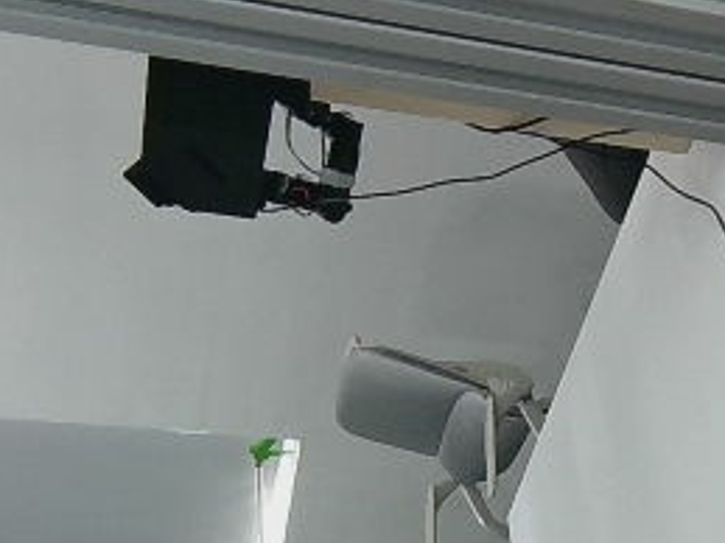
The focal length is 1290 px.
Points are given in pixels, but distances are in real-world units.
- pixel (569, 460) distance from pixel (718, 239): 0.47 meters
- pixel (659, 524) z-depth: 1.29 meters
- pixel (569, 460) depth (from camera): 1.61 meters
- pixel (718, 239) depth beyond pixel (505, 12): 0.72 meters
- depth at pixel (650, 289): 1.40 meters
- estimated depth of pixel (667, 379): 1.32 meters
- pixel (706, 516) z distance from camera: 1.18 meters
